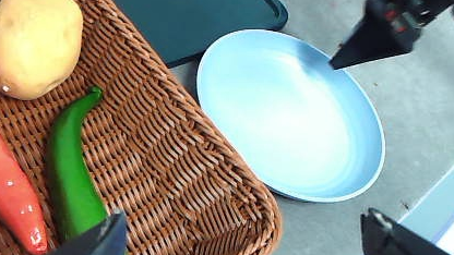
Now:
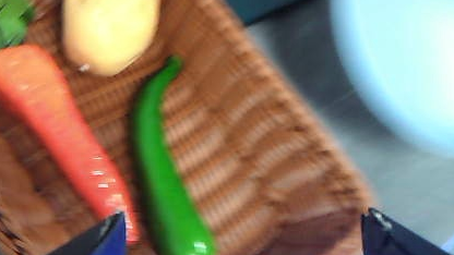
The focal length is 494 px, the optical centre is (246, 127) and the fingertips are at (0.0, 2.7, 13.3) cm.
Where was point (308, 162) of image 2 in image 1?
[220, 179]
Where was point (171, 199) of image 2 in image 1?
[86, 215]
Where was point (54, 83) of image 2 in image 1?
out of view
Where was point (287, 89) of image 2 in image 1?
[199, 114]
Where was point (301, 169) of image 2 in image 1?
[214, 186]
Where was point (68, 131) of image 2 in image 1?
out of view
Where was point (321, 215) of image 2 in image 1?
[232, 228]
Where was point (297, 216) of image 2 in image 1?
[210, 232]
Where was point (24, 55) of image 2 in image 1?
out of view
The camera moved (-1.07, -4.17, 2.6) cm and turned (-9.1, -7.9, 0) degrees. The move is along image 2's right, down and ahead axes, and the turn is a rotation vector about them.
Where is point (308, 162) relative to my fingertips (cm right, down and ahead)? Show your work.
Match in image 1: (220, 179)
Lens distortion: small
Without the rotation = (220, 179) rotated by (9.1, 7.9, 0) degrees = (288, 100)
Disparity in y = 100 - 162 = -62 px
Pixels from centre = 100 - 127 = -27 px
Depth = (focal length * move down - pixels from centre * move ahead) / disparity = (494 * (-4.17) - (-27) * 2.6) / (-62) = (-2059.98 - (-70.2)) / (-62) = -1989.78 / (-62) = 32.1 cm
Right of the camera = (x - centre x) * depth / focal length = (308 - 246) * 32.1 / 494 = 4.0 cm
Down from the camera = (y - centre y) * depth / focal length = (162 - 127) * 32.1 / 494 = 2.3 cm
Offset = (right, down, depth) - fingertips = (4.0, 2.3, 32.1) - (0.0, 2.7, 13.3) = (4.0, -0.4, 18.8) cm
Between the fingers? no
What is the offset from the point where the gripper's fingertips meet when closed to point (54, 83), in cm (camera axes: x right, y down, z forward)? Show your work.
Match in image 1: out of view, so can't triangulate
Estimated depth ≈ 30.0 cm
Right of the camera = (x - centre x) * depth / focal length = (54 - 246) * 30.0 / 494 = -11.7 cm
Down from the camera = (y - centre y) * depth / focal length = (83 - 127) * 30.0 / 494 = -2.7 cm
Offset = (right, down, depth) - fingertips = (-11.7, -2.7, 30.0) - (0.0, 2.7, 13.3) = (-11.7, -5.4, 16.7) cm
Between the fingers? no
